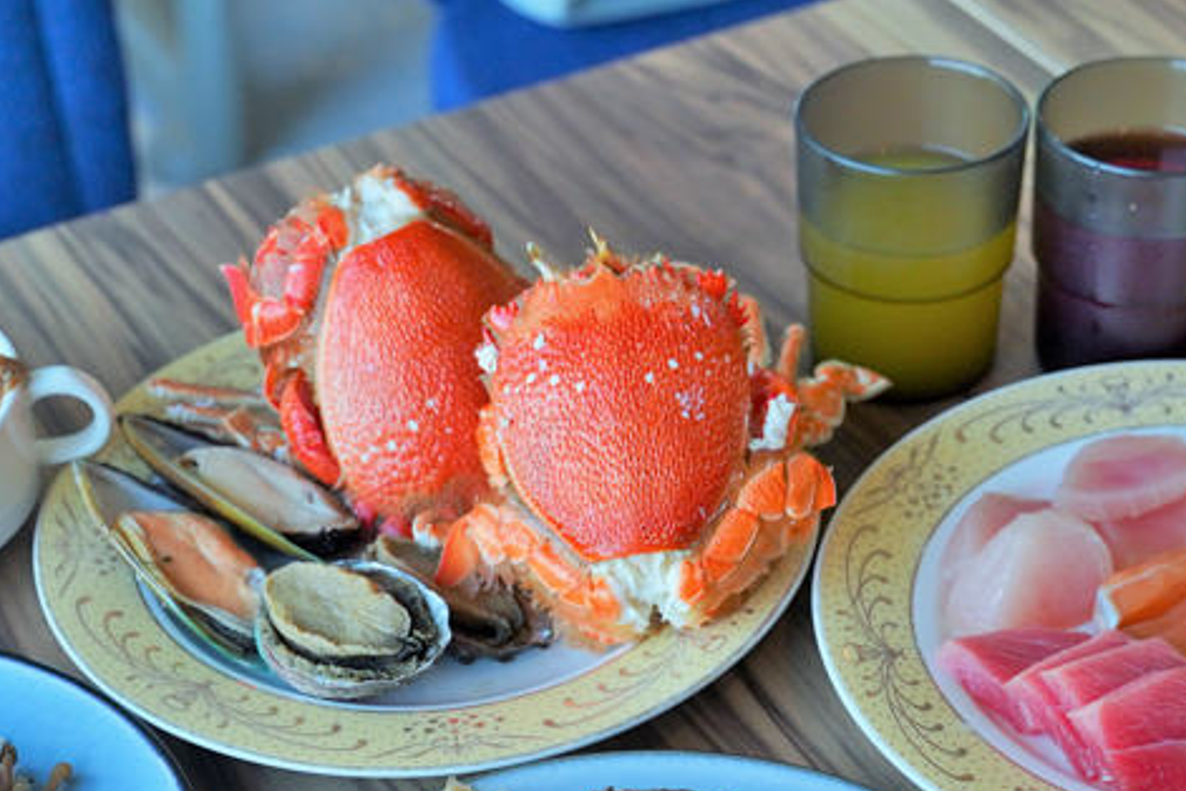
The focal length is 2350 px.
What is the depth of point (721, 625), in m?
0.74
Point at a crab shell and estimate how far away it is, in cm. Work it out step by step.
Position in the image: (643, 449)
Endpoints: (457, 580), (764, 323)
Size in pixels = √((764 - 457)² + (580 - 323)²) = 400 px
Actual size ≈ 12.4 cm
Depth = focal length · actual size / size in pixels = 2350 · 12.4 / 400 = 72.8 cm
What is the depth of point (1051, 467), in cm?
79.5
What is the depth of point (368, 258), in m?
0.77
